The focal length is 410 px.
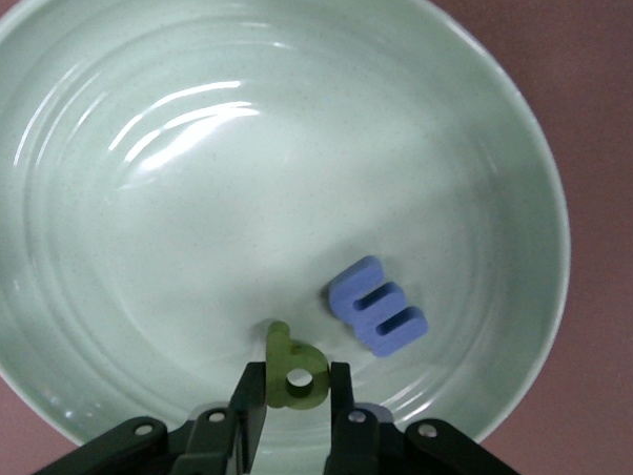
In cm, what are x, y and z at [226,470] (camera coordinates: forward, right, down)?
(8.8, -2.0, 5.1)

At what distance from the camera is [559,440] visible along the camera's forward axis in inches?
7.04

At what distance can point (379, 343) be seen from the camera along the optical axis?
15.0cm

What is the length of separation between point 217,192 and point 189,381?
8.7 centimetres

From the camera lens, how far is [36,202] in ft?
0.469

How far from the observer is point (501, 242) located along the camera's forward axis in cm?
13.3

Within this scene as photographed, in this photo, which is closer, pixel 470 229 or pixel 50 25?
pixel 50 25

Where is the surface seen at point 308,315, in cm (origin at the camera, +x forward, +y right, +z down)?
(15.7, -0.3, 3.0)

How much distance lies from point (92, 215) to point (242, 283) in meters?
0.059

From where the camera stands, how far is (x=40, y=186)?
0.141m

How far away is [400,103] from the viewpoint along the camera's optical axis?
0.124 meters

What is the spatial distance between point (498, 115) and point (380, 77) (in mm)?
36

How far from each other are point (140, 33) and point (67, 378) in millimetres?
134

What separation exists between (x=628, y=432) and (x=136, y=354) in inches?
8.50

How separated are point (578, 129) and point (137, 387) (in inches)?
7.65

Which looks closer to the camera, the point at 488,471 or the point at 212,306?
the point at 488,471

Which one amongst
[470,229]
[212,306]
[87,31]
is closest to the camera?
[87,31]

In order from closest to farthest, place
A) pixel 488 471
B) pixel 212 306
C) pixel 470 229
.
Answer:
pixel 488 471
pixel 470 229
pixel 212 306

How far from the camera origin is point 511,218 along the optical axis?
4.96 inches

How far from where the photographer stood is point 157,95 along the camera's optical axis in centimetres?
12.9

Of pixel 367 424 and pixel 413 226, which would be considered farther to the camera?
pixel 413 226

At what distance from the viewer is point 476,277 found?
14.3cm

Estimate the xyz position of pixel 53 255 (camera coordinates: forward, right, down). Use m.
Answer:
(0.152, -0.098, 0.007)
